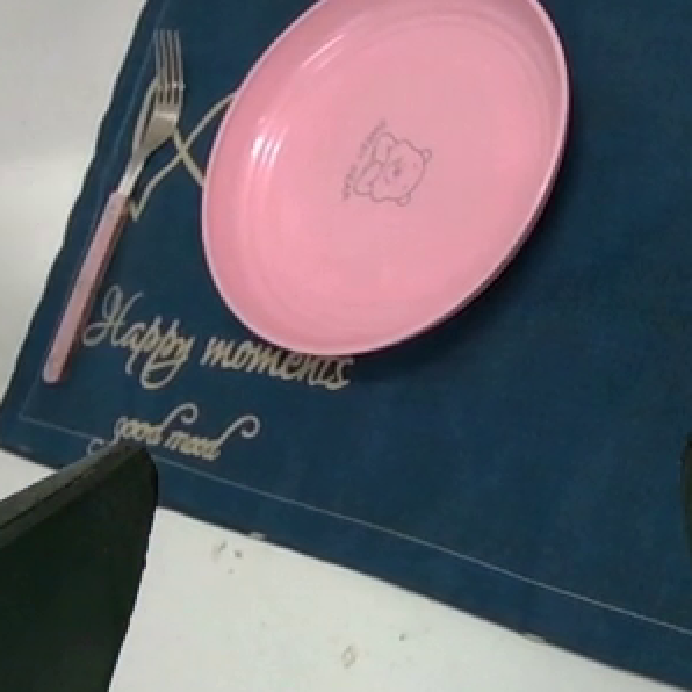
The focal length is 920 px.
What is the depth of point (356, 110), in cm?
46.2
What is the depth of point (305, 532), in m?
0.406
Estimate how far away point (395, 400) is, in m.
0.405
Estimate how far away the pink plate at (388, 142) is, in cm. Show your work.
Actual size ≈ 19.7 cm
Opposite edges: (232, 311), (537, 5)
Apparent size = √((537 - 232)² + (311 - 5)²) = 432 px
Depth = focal length · actual size / apparent size = 920 · 19.7 / 432 = 42.0 cm
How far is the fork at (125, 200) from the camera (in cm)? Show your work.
Actual size ≈ 18.5 cm
Opposite edges: (80, 335), (178, 45)
Apparent size = √((178 - 80)² + (335 - 45)²) = 306 px
Depth = focal length · actual size / apparent size = 920 · 18.5 / 306 = 55.6 cm
